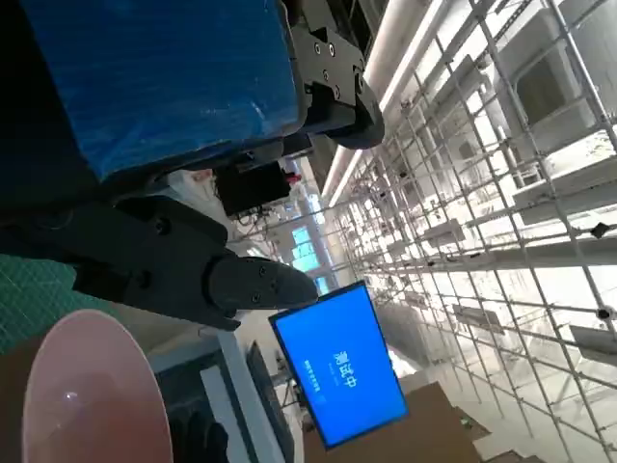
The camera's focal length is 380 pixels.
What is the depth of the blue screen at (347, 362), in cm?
125.9
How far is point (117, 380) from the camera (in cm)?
35.1
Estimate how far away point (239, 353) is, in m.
1.077
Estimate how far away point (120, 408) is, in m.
0.347
